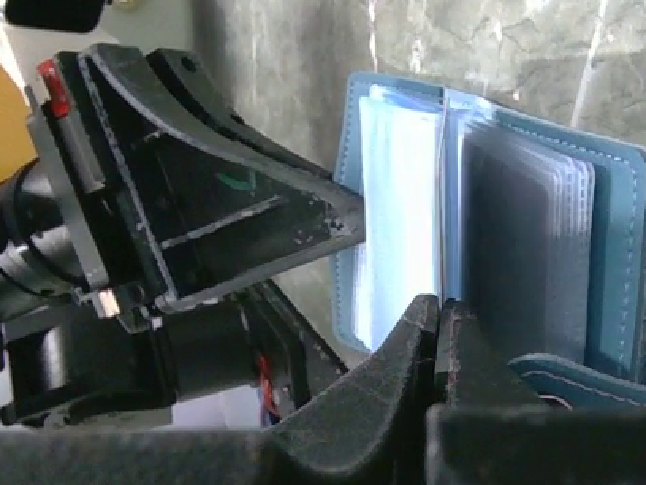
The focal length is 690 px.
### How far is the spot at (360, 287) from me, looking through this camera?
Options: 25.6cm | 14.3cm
25.6cm

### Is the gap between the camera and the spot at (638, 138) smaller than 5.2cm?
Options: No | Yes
No

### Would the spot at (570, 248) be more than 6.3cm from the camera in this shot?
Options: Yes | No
Yes

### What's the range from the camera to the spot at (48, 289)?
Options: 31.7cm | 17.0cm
31.7cm

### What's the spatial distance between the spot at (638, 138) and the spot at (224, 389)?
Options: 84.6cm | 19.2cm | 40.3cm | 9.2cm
40.3cm

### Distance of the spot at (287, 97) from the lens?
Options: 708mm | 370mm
370mm

